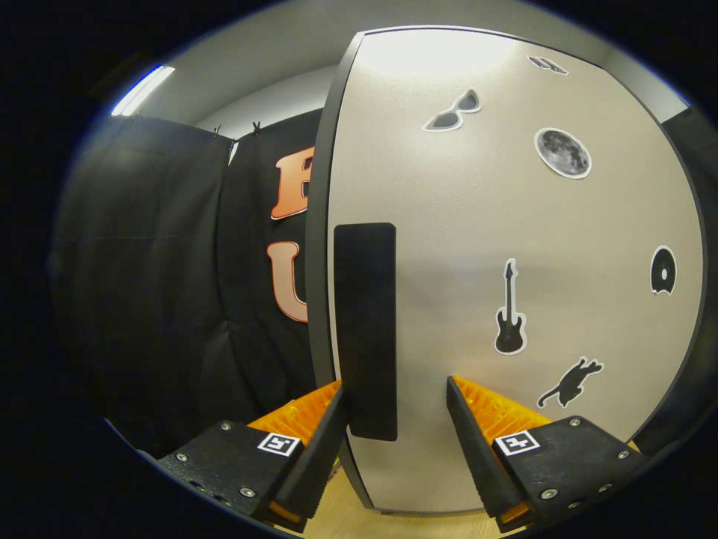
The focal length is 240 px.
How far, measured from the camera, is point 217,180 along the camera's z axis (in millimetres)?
864

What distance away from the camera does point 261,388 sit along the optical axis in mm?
808

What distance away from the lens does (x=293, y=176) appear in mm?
786

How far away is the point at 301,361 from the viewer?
2.537ft

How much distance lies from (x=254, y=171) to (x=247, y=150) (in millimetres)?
155

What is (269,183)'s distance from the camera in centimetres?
80.8

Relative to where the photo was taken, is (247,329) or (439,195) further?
(247,329)

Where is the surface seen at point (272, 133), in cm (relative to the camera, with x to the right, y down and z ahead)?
(-38.5, -63.9, 82.5)

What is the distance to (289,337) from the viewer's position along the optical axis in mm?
782

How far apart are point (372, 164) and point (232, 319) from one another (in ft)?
2.858

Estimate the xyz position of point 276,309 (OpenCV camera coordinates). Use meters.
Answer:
(-0.284, 0.151, 0.792)

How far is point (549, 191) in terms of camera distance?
5.34 inches

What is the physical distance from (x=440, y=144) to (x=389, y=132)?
47 millimetres

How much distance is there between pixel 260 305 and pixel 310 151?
637mm

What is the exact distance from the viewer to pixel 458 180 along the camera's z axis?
16.1 cm

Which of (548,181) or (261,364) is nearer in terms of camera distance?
(548,181)

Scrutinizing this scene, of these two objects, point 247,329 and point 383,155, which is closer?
point 383,155
